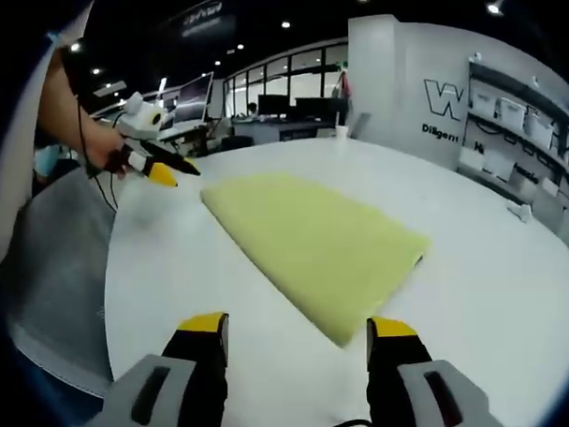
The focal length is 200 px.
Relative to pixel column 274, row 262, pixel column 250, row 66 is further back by 429.3 cm.
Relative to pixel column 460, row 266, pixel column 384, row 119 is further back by 196.5 cm.
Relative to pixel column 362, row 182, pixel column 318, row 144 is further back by 42.6 cm.
